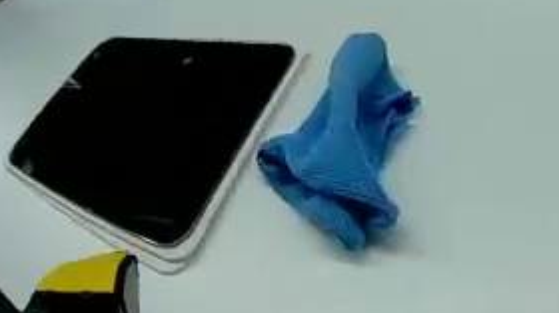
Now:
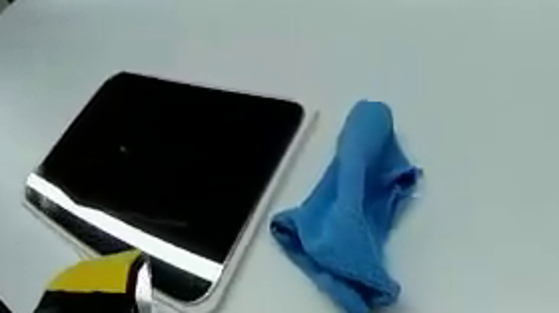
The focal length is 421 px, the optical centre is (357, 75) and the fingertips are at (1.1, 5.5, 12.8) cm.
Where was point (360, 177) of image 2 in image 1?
[352, 99]
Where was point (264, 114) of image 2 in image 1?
[255, 60]
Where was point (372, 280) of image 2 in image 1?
[367, 195]
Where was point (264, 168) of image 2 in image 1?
[252, 109]
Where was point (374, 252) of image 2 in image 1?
[368, 169]
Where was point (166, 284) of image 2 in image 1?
[146, 226]
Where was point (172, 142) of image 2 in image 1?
[160, 93]
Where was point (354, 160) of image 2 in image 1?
[346, 84]
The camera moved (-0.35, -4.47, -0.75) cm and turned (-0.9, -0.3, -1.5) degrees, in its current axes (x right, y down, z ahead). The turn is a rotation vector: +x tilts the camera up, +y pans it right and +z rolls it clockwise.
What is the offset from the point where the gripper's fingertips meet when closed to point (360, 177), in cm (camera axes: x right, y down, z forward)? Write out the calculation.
Match in image 1: (352, 99)
Lens distortion: small
Without the rotation = (352, 99) rotated by (0.9, 0.3, 1.5) degrees = (354, 92)
Parallax in y = 92 - 177 = -85 px
Pixels from centre = 92 - 75 = 17 px
Depth = (focal length * move down - pixels from centre * move ahead) / parallax = (421 * (-4.47) - 17 * (-0.75)) / (-85) = (-1881.87 - (-12.75)) / (-85) = -1869.12 / (-85) = 22.0 cm
Right of the camera = (x - centre x) * depth / focal length = (360 - 357) * 22.0 / 421 = 0.2 cm
Down from the camera = (y - centre y) * depth / focal length = (177 - 75) * 22.0 / 421 = 5.3 cm
Offset = (right, down, depth) - fingertips = (0.2, 5.3, 22.0) - (1.1, 5.5, 12.8) = (-0.9, -0.2, 9.2) cm
Is that point where the fingertips would close? no
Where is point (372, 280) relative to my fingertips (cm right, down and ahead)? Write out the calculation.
Match in image 1: (367, 195)
Lens distortion: too large to triangulate
Depth ~ 17.2 cm
Right of the camera ~ 0.7 cm
Down from the camera ~ 9.1 cm
Offset = (right, down, depth) - fingertips = (0.7, 9.1, 17.2) - (1.1, 5.5, 12.8) = (-0.4, 3.6, 4.4) cm
Is that point where the fingertips would close? no
